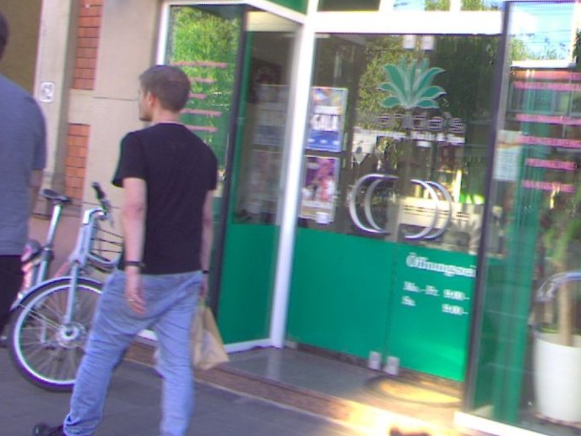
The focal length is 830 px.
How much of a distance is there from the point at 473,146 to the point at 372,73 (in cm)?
187

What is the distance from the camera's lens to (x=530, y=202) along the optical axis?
4200 mm

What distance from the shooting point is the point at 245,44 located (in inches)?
220

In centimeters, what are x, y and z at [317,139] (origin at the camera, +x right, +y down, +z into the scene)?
(20, -52, 587)

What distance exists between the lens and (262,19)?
597 centimetres

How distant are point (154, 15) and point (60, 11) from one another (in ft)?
3.65

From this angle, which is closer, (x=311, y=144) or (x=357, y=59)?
(x=311, y=144)

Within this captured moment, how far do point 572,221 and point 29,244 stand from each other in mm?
2639

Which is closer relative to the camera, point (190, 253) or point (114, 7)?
point (190, 253)

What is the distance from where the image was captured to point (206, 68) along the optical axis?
6013 mm

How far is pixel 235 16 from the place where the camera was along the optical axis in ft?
19.3

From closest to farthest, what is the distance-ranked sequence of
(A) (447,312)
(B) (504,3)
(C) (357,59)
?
(B) (504,3) < (A) (447,312) < (C) (357,59)

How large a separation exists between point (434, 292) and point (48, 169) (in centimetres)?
245

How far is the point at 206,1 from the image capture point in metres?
5.74

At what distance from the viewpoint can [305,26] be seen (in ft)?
19.4

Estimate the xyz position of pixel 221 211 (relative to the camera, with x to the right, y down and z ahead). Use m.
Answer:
(-0.31, -0.03, 4.12)

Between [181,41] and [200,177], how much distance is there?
7.92ft

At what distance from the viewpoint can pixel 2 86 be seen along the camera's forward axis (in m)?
3.50

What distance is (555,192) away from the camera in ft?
14.5

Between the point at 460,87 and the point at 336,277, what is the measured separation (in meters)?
5.20

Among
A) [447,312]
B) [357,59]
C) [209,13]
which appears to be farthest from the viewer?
[357,59]

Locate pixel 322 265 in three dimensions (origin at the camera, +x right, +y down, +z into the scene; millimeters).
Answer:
(230, 317, 5774)

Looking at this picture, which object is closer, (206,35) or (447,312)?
(447,312)
